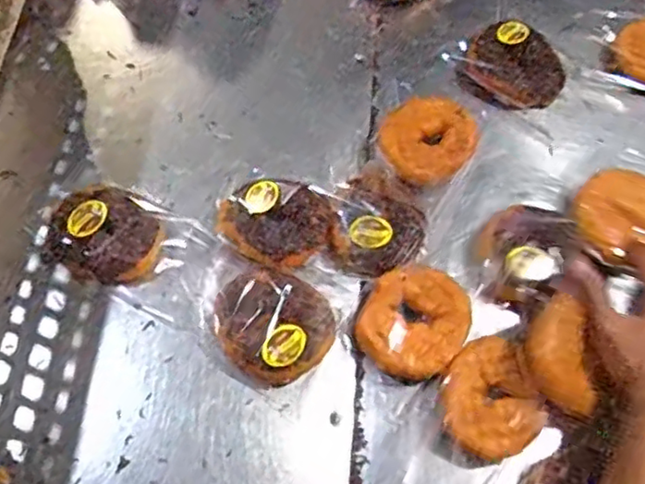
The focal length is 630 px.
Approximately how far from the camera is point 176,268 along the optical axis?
1.913 ft

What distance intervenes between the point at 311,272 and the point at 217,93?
9.21 inches

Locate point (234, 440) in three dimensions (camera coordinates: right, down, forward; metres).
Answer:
(-0.076, 0.170, 0.535)

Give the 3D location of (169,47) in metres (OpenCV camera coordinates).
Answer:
(-0.173, -0.220, 0.707)

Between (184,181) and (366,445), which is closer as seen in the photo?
(366,445)

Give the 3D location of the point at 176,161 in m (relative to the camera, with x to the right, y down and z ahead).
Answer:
(-0.152, -0.084, 0.647)

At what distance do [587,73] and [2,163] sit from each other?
2.083 feet

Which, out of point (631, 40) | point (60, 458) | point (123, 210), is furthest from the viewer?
point (631, 40)

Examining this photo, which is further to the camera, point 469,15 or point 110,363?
point 469,15

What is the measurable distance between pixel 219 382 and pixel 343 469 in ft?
0.428

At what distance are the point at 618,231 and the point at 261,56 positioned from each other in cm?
41.9

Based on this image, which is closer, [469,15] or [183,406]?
[183,406]

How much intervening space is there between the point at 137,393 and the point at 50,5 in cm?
46.6

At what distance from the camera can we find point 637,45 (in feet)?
2.315

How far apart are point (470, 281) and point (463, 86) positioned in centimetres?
23.5

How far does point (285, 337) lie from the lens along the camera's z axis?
536mm

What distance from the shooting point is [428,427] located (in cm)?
54.1

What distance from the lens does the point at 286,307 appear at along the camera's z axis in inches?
21.92

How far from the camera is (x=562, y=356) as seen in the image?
0.511 meters

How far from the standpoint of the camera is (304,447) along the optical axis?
0.538 metres

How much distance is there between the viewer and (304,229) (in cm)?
58.5

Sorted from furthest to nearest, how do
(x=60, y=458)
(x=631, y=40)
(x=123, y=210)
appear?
(x=631, y=40), (x=123, y=210), (x=60, y=458)

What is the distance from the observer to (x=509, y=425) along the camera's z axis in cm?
51.7
